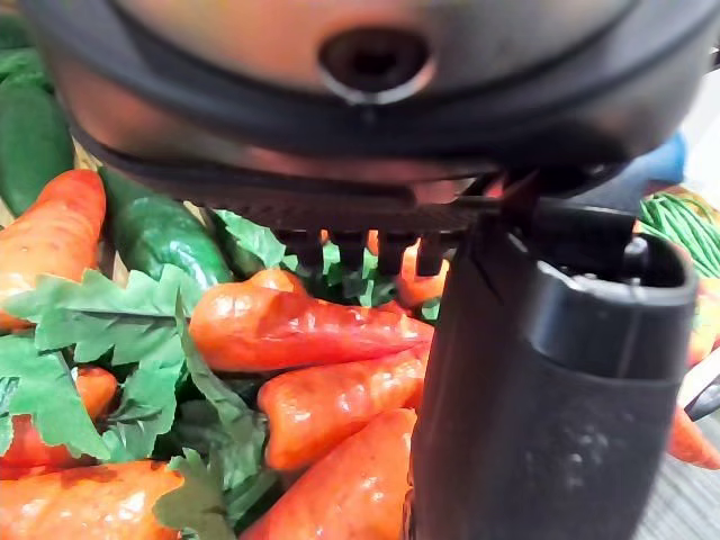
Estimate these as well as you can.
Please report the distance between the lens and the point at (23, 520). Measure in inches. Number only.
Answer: 4
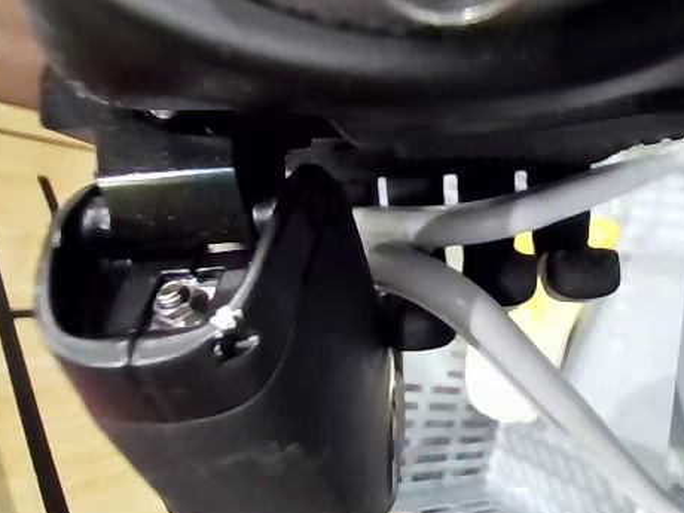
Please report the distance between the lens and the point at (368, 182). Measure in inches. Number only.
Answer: 4
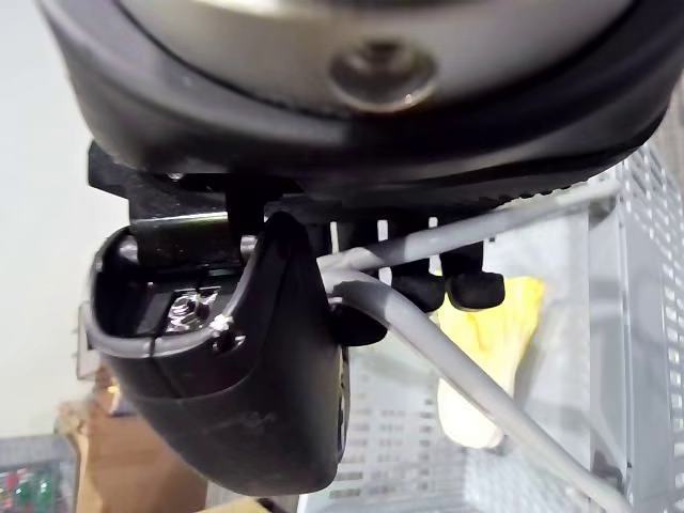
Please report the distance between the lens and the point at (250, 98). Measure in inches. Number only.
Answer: 2
